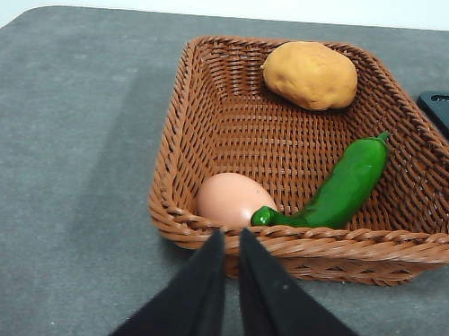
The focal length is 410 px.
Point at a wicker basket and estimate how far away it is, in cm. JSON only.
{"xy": [206, 107], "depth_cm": 37.2}
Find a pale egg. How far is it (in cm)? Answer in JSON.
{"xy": [234, 201], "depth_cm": 24.1}
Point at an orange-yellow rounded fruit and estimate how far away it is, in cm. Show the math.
Position in the image: (310, 74)
Edges: (269, 54), (354, 96)
Span in the image = √((354 − 269)² + (96 − 54)²) = 95 px
Real span ≈ 9.1 cm
Distance from the camera = focal length × real span ÷ span in the image = 410 × 9.1 ÷ 95 = 39.3 cm
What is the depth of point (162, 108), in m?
0.42
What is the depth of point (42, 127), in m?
0.38
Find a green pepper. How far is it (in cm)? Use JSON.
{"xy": [342, 186], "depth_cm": 27.3}
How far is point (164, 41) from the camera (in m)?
0.59
